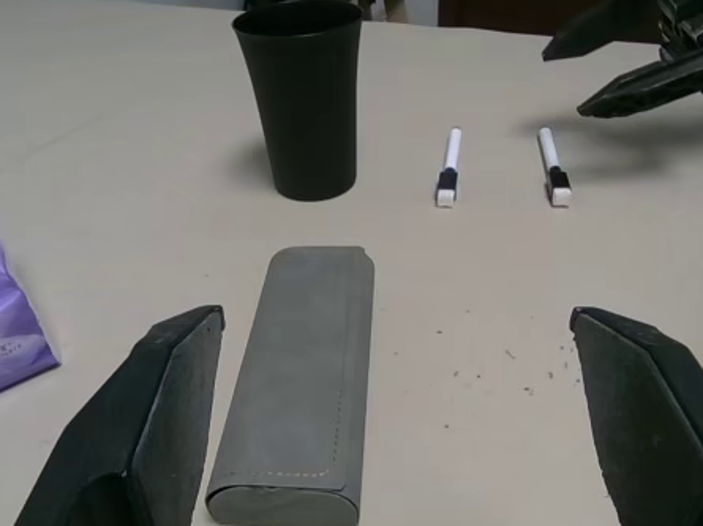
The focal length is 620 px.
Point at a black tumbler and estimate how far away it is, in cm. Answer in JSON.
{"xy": [299, 45], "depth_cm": 35.7}
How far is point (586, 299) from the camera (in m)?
0.34
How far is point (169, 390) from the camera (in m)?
0.10
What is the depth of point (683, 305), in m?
0.33
